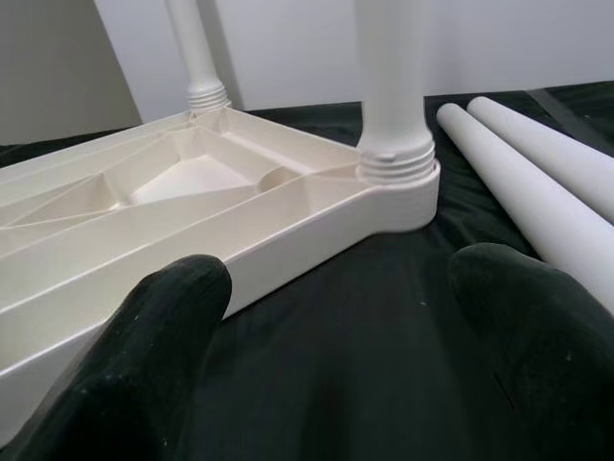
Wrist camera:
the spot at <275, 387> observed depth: 0.168 m
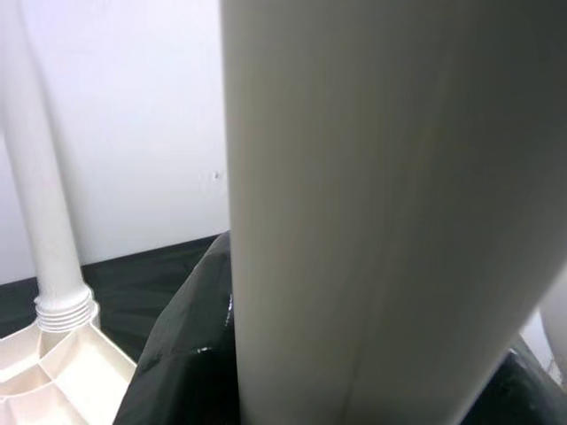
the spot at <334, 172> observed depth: 0.048 m
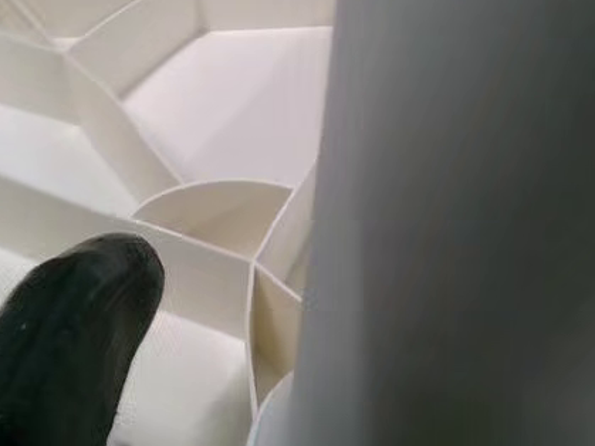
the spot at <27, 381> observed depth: 0.059 m
